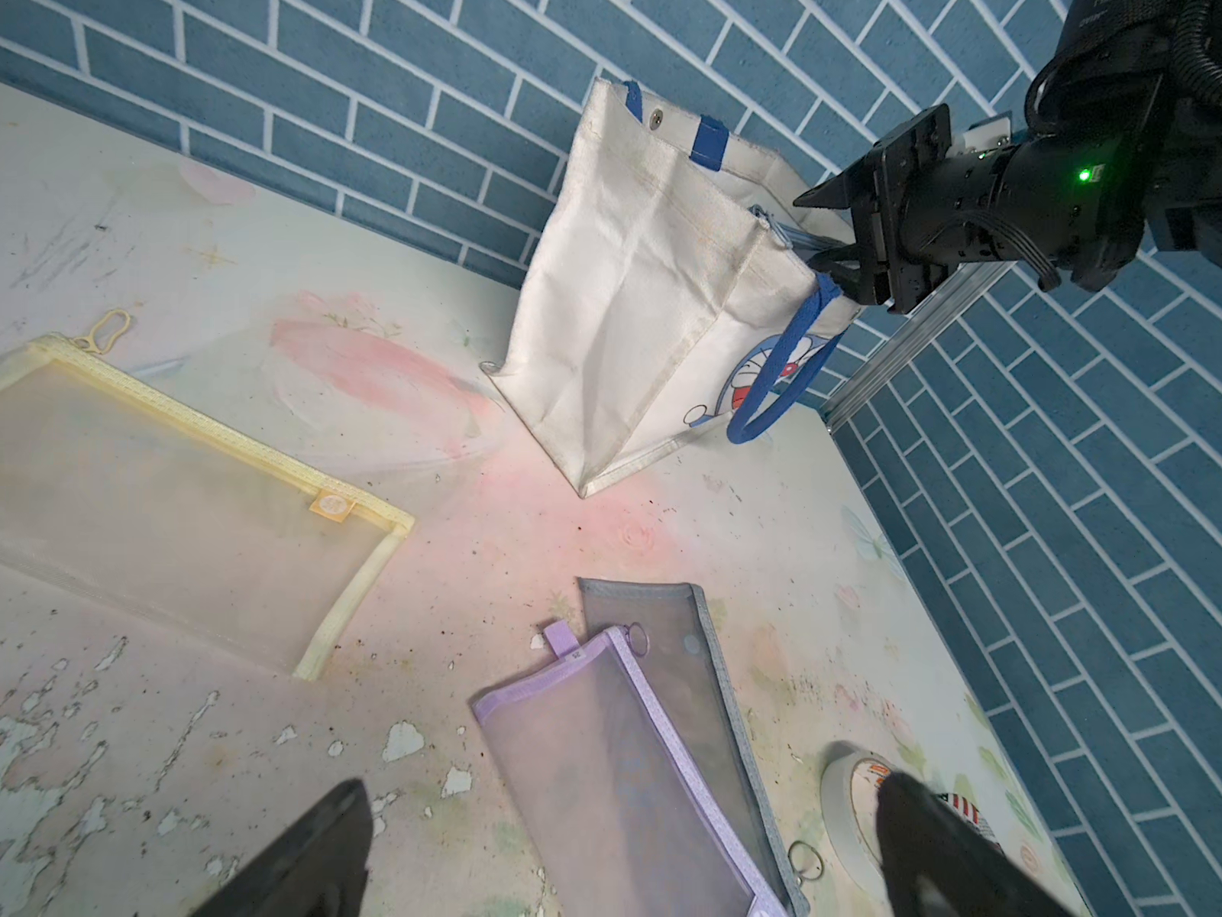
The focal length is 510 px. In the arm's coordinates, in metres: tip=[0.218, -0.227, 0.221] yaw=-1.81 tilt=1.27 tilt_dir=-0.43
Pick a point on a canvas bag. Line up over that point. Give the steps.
Canvas bag: at (667, 284)
Going straight down, the gripper lands at: (365, 909)
Error right in the image ≈ 0.064 m
Error up in the image ≈ 0.321 m
Image right, in the arm's axes = (cos(yaw), sin(yaw)) = (cos(-1.81), sin(-1.81)) = (-0.237, -0.972)
Image up, in the arm's axes = (-sin(yaw), cos(yaw)) = (0.972, -0.237)
Move = error right * image right + error up * image up = 0.064 * (-0.237, -0.972) + 0.321 * (0.972, -0.237) = (0.297, -0.138) m
New position = tip + move = (0.218, -0.227) + (0.297, -0.138) = (0.515, -0.365) m
Length of the move = sqrt(0.297^2 + (-0.138)^2) = 0.327 m
Already lined up (within 0.02 m)? 0.327 >= 0.02, so no
